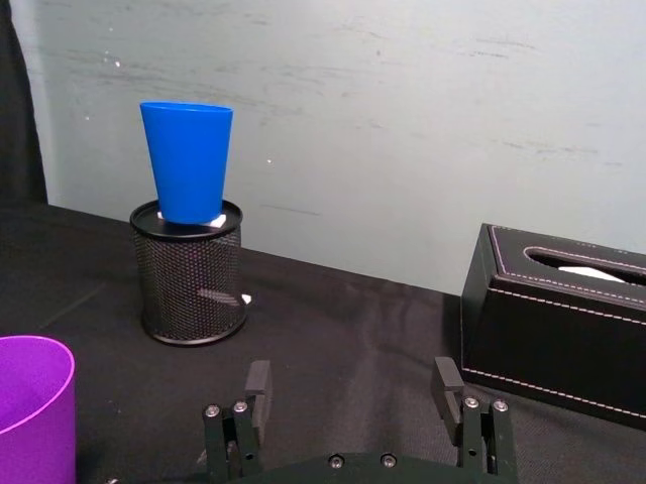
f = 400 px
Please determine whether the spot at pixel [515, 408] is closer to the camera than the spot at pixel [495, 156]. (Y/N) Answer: Y.
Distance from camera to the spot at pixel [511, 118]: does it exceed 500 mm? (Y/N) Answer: Y.
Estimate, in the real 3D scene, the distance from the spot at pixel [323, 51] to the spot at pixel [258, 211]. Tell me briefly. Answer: approx 320 mm
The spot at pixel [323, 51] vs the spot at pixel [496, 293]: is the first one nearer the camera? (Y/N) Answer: N.
